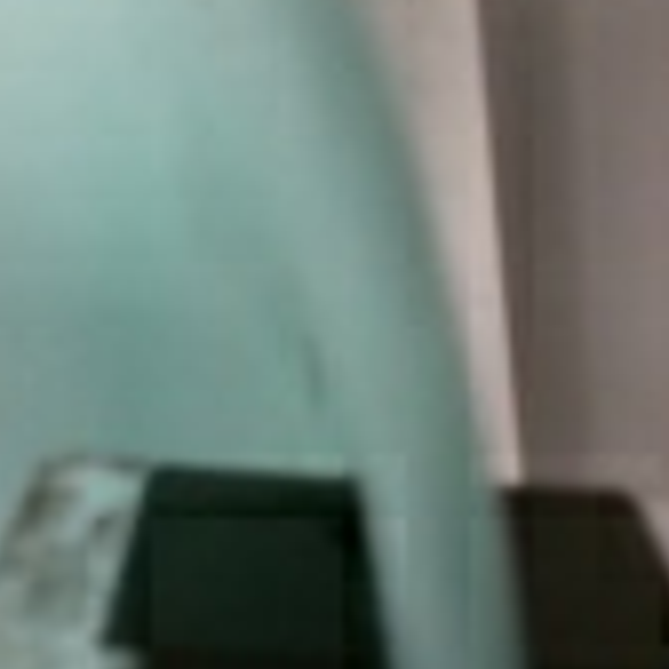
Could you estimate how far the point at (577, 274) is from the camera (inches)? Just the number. 4.9
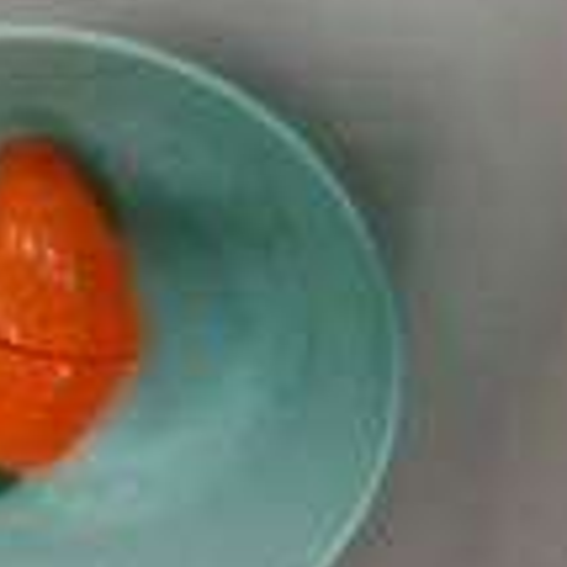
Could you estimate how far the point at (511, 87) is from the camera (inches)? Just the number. 7.5
